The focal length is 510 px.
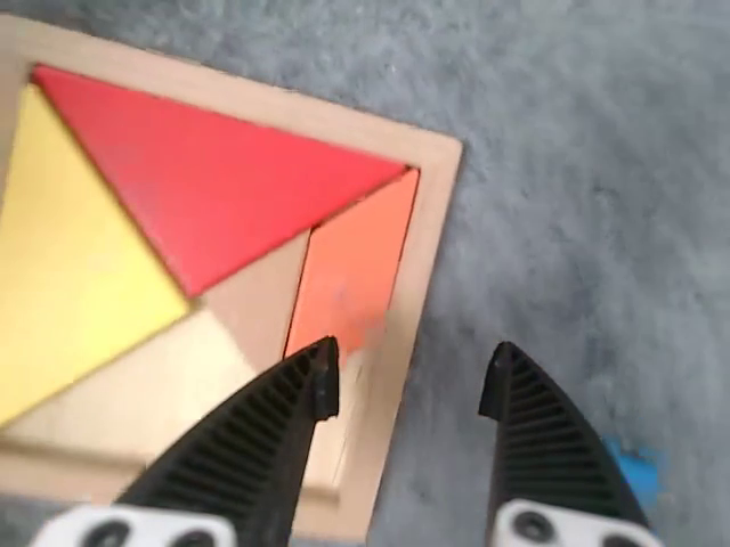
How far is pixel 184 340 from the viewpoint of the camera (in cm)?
14.4

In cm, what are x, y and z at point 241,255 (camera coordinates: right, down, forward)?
(-3.6, -0.5, 13.7)

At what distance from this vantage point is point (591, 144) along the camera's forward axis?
0.159 m

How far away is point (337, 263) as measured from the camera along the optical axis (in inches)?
5.57

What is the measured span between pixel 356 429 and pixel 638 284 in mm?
100

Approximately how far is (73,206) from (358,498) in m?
0.110

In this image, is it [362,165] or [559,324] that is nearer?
[362,165]

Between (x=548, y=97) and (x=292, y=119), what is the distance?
0.077 meters

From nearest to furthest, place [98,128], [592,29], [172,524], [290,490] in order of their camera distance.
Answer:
[172,524], [290,490], [98,128], [592,29]

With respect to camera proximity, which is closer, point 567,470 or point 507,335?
point 567,470

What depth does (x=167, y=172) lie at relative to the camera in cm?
13.2

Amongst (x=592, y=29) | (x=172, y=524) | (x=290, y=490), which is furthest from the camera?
(x=592, y=29)

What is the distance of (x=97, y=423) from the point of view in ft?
0.469

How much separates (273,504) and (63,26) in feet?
0.431

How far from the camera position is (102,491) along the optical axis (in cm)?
13.8

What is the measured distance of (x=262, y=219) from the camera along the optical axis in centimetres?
13.7

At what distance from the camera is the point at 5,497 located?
0.144 metres

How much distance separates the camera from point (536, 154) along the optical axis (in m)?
0.156

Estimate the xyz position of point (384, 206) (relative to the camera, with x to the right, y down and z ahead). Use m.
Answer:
(0.002, -0.019, 0.142)

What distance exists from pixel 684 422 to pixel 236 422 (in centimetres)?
15.0

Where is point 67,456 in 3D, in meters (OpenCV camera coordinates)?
(-0.083, 0.049, 0.139)

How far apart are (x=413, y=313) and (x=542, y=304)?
4.4 cm

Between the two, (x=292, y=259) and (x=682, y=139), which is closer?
(x=292, y=259)
